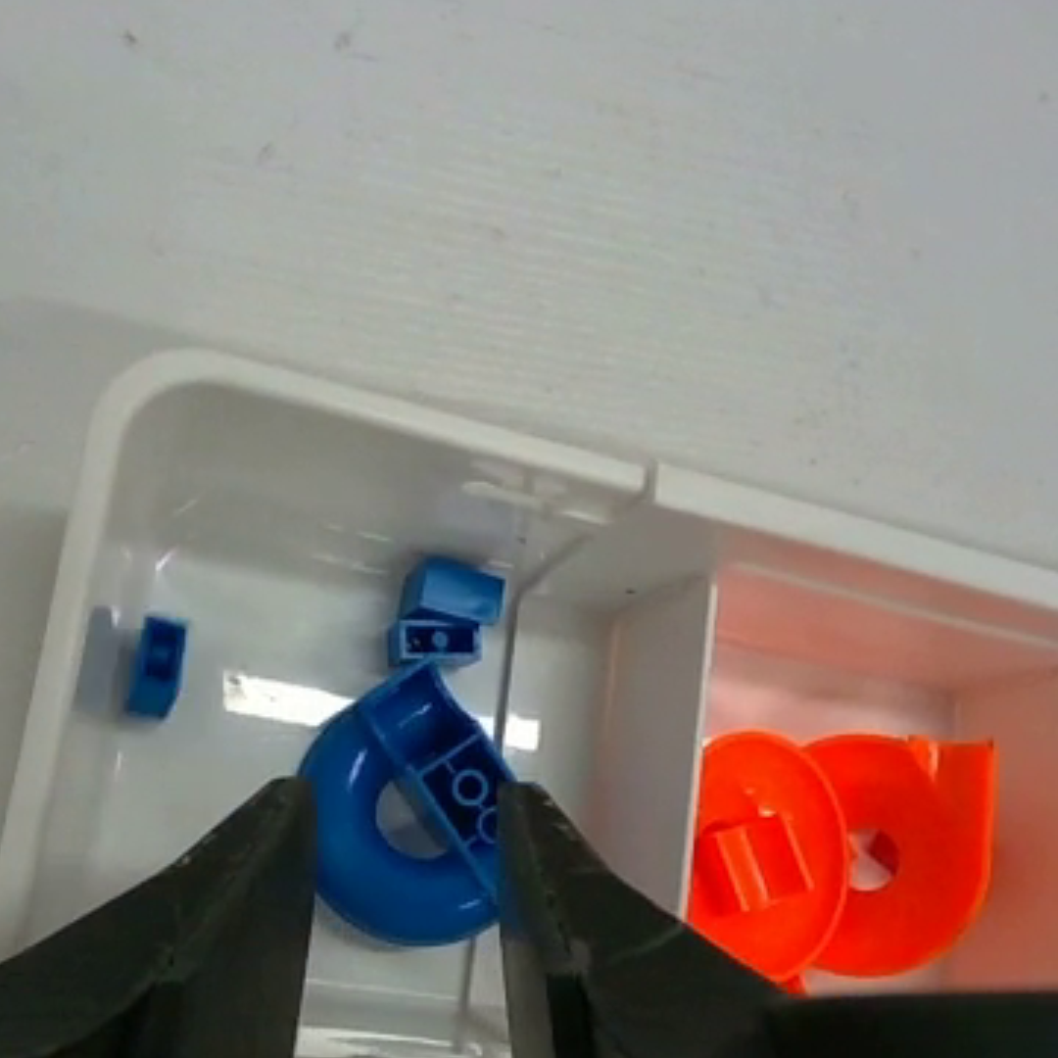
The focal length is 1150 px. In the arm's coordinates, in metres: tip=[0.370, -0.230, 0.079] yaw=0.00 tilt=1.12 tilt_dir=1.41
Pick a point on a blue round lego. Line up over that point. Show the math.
Blue round lego: pixel (389, 856)
Spot straight below the gripper: (327, 836)
Error right in the image ≈ 0.011 m
Error up in the image ≈ -0.003 m
Image right, in the arm's axes = (cos(yaw), sin(yaw)) = (cos(0.00), sin(0.00)) = (1.000, 0.000)
Image up, in the arm's axes = (-sin(yaw), cos(yaw)) = (0.000, 1.000)
Move = error right × image right + error up × image up = 0.011 × (1.000, 0.000) + (-0.003) × (0.000, 1.000) = (0.011, -0.003) m
Target = tip + move = (0.370, -0.230) + (0.011, -0.003) = (0.381, -0.233) m
Distance to move = √(0.011² + (-0.003)²) = 0.011 m
Lined up already (within 0.02 m)? 0.011 < 0.02, so yes
